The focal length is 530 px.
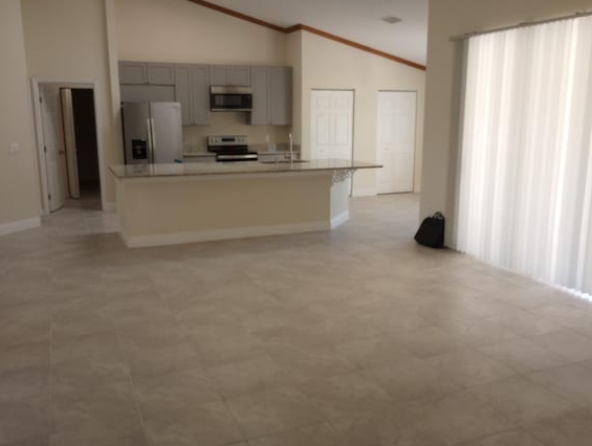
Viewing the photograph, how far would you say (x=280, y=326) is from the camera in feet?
12.5

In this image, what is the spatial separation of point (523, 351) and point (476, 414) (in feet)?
2.99

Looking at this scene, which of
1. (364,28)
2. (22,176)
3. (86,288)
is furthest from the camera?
(364,28)

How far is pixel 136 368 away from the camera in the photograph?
10.5ft

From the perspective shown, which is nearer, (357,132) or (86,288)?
(86,288)

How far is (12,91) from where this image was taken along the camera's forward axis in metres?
6.66

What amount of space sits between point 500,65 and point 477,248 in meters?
1.83

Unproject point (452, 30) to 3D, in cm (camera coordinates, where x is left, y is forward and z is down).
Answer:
(-163, 558, -201)

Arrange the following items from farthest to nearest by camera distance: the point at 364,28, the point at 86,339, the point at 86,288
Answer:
the point at 364,28, the point at 86,288, the point at 86,339

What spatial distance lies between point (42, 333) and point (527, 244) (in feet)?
13.4

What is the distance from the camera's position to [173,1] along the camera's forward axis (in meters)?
8.55

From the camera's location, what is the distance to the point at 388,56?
9.37 metres

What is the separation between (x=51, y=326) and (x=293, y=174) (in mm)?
3348

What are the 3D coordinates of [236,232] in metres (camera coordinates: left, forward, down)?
(0.72, 6.41, 0.12)

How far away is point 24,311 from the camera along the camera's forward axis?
4.09 metres

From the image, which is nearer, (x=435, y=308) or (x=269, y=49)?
(x=435, y=308)

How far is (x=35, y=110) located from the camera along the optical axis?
306 inches

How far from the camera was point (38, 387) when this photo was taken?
295 cm

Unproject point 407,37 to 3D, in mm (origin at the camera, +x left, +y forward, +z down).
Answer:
(-1704, 8186, -2852)

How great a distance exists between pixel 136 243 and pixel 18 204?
208 cm

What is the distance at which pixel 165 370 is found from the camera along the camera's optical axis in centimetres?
316

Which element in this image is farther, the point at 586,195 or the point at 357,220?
the point at 357,220

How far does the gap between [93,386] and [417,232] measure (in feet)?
13.9
